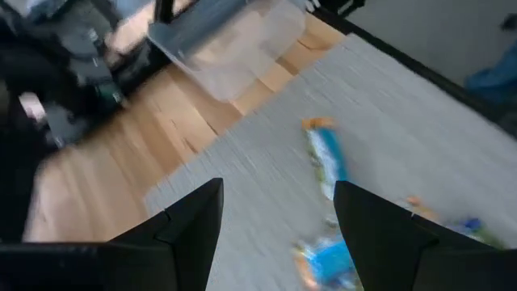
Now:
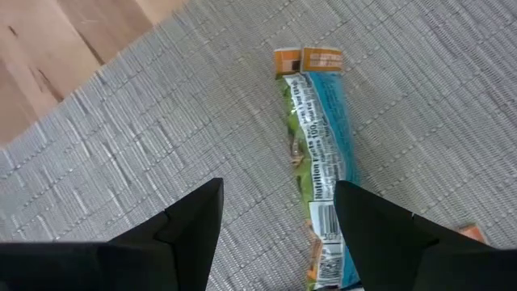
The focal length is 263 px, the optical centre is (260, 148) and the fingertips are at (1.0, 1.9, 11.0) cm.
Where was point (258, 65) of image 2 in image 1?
[294, 128]
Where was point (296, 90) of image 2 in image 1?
[314, 136]
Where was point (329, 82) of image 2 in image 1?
[329, 131]
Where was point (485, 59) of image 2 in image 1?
[404, 115]
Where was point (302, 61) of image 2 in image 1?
[316, 124]
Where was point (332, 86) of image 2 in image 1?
[331, 133]
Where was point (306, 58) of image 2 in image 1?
[317, 122]
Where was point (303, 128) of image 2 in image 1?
[318, 152]
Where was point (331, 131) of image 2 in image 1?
[333, 153]
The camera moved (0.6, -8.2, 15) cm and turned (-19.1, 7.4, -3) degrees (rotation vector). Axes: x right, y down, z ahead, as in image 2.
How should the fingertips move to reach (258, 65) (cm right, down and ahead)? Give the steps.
In image 1: (294, 128)
Lens distortion: small
Corrected for the turn = (294, 128) rotated by (19.1, -7.4, 3) degrees = (264, 36)
Shift in y = 36 - 65 = -29 px
Pixels from centre = 36 - 148 = -112 px
Depth = (focal length * move down - pixels from centre * move ahead) / shift = (263 * (-8.2) - (-112) * 15) / (-29) = (-2156.6 - (-1680)) / (-29) = -476.6 / (-29) = 16.4 cm
Right of the camera = (x - centre x) * depth / focal length = (258 - 260) * 16.4 / 263 = -0.1 cm
Down from the camera = (y - centre y) * depth / focal length = (65 - 148) * 16.4 / 263 = -5.2 cm
From the fingertips = (right, down, depth) - fingertips = (-0.1, -5.2, 16.4) - (1.0, 1.9, 11.0) = (-1.1, -7.1, 5.4) cm
Between the fingers? no
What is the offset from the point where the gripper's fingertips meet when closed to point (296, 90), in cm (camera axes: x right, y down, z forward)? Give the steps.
In image 1: (314, 136)
Lens distortion: small
Corrected for the turn = (314, 136) rotated by (19.1, -7.4, 3) degrees = (285, 47)
Shift in y = 47 - 90 = -43 px
Pixels from centre = 47 - 148 = -101 px
Depth = (focal length * move down - pixels from centre * move ahead) / shift = (263 * (-8.2) - (-101) * 15) / (-43) = (-2156.6 - (-1515)) / (-43) = -641.6 / (-43) = 14.9 cm
Right of the camera = (x - centre x) * depth / focal length = (296 - 260) * 14.9 / 263 = 2.0 cm
Down from the camera = (y - centre y) * depth / focal length = (90 - 148) * 14.9 / 263 = -3.3 cm
From the fingertips = (right, down, depth) - fingertips = (2.0, -3.3, 14.9) - (1.0, 1.9, 11.0) = (1.0, -5.2, 3.9) cm
Between the fingers? no
